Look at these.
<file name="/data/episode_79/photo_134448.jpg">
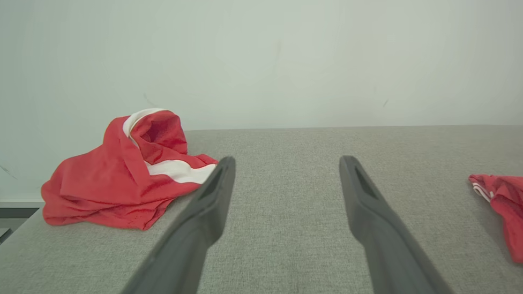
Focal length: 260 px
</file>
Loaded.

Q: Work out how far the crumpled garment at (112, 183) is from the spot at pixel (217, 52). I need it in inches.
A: The distance is about 15.7 inches.
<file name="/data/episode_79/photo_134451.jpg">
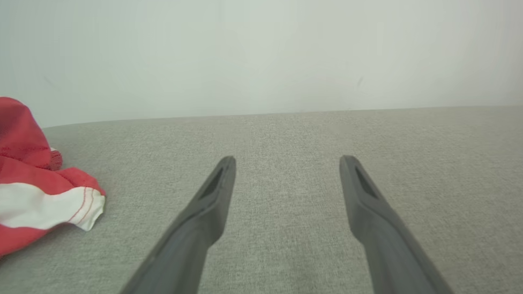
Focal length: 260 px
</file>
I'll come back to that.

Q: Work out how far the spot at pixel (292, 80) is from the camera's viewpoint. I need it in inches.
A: Close to 20.3 inches.
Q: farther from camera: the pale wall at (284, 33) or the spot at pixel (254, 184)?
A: The pale wall at (284, 33), by depth.
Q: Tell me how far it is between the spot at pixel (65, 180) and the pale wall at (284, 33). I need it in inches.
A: Around 15.7 inches, point to point.
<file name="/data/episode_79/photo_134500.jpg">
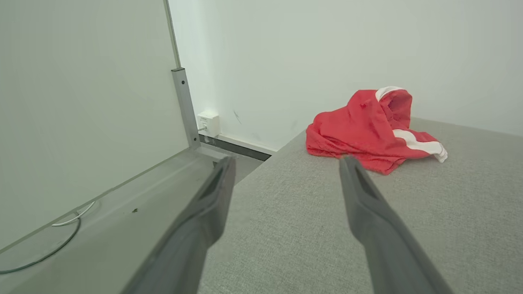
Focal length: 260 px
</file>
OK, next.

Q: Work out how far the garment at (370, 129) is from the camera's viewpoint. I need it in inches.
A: Approximately 14.9 inches.
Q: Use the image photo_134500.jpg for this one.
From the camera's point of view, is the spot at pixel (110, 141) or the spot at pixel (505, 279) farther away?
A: The spot at pixel (110, 141), I'd say.
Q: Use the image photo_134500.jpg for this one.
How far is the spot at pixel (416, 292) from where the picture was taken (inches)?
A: The camera is 2.2 inches from the spot at pixel (416, 292).
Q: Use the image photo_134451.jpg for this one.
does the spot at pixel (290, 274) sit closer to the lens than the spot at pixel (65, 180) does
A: Yes.
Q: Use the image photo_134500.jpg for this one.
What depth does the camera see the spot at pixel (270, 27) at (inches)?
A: The spot at pixel (270, 27) sits about 31.9 inches away.
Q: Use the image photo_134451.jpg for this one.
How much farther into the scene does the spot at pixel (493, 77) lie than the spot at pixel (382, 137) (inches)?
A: About 9.7 inches.
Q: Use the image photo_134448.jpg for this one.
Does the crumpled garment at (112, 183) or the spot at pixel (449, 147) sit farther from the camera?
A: Farther: the spot at pixel (449, 147)
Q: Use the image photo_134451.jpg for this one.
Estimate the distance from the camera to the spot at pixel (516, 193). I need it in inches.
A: It's roughly 7.8 inches from the lens.
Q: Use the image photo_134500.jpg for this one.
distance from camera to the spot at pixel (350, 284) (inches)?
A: 8.8 inches, roughly.
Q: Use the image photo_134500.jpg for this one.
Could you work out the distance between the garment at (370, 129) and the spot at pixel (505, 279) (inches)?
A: Looks like 9.3 inches.
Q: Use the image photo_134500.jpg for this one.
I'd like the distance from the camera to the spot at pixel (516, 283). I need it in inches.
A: Around 7.6 inches.
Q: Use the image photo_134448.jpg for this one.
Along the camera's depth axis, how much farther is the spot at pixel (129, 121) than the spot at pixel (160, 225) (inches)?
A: 2.3 inches more distance.
